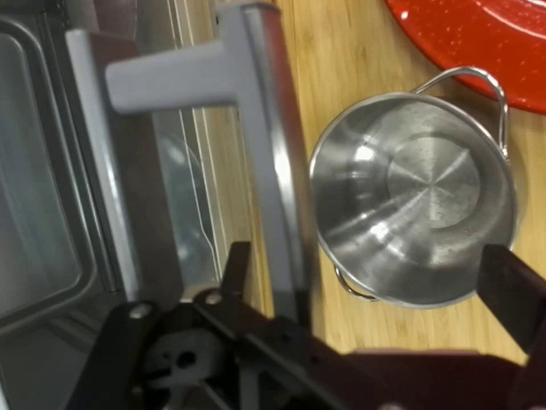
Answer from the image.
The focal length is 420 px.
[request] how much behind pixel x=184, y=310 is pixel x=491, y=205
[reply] roughly 107 millimetres
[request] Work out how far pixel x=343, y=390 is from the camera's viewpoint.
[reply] roughly 74 millimetres
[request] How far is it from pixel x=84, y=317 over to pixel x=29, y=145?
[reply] roughly 171 millimetres
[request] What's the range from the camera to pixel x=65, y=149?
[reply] roughly 411 millimetres
